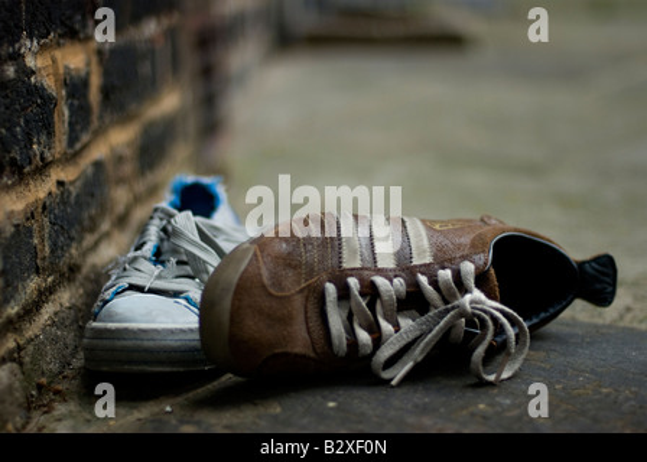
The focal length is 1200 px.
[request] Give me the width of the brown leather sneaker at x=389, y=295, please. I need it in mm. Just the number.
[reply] 118
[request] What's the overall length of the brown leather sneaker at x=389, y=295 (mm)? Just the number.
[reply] 301
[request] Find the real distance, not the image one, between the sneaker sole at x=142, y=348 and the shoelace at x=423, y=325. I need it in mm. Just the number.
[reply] 204
